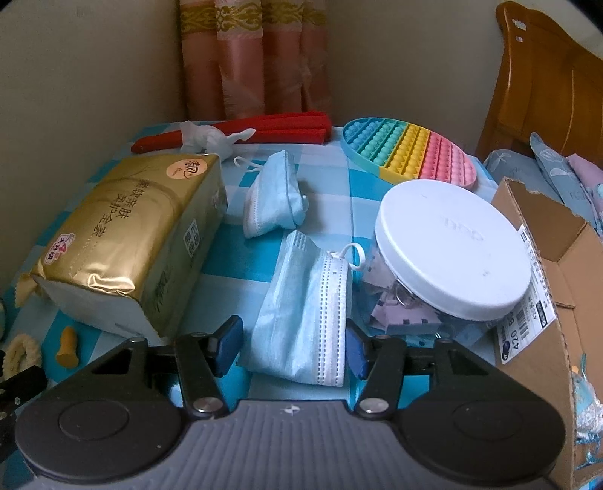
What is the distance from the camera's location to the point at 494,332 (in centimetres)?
15.8

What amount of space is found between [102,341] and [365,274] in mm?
182

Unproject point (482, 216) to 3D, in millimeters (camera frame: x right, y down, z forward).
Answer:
(116, -26, 141)

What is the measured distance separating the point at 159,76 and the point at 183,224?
1.411 ft

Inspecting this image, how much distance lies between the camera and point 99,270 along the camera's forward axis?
0.119 m

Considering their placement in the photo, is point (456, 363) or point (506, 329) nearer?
point (456, 363)

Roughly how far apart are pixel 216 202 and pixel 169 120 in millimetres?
400

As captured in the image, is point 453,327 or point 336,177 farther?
point 336,177

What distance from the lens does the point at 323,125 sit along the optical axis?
1.107 ft

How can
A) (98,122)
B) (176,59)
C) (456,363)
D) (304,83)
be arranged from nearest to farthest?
(456,363) → (98,122) → (176,59) → (304,83)

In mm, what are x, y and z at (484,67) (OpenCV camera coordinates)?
(718, -715, 677)

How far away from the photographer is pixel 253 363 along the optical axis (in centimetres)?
13.8

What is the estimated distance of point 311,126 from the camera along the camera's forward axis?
33.8 cm

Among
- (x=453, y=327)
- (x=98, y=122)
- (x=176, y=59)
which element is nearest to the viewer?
(x=453, y=327)

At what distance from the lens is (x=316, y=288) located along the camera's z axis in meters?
0.155

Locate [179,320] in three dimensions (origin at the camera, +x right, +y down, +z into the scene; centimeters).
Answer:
(-7.0, 3.8, 16.1)

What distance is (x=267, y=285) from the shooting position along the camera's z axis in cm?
19.3

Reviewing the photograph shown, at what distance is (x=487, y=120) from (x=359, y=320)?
1.059 meters

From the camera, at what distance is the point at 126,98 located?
327mm

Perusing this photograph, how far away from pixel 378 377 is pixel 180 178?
6.54 inches

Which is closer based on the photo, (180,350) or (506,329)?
(180,350)

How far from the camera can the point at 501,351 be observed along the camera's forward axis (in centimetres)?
14.0

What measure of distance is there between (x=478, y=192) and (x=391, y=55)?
78.8 centimetres
